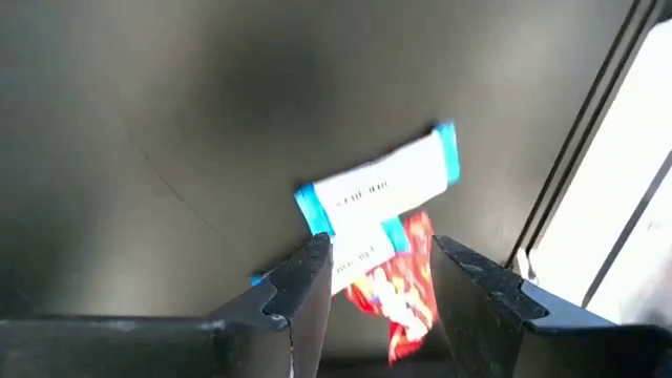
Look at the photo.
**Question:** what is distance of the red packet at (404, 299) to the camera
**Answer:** The red packet at (404, 299) sits about 21 centimetres away.

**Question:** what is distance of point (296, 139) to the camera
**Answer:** Point (296, 139) sits about 18 centimetres away.

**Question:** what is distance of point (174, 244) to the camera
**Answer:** Point (174, 244) sits about 18 centimetres away.

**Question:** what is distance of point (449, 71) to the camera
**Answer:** Point (449, 71) sits about 19 centimetres away.

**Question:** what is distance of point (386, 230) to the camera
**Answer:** Point (386, 230) sits about 20 centimetres away.

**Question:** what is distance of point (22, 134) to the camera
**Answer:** Point (22, 134) sits about 14 centimetres away.

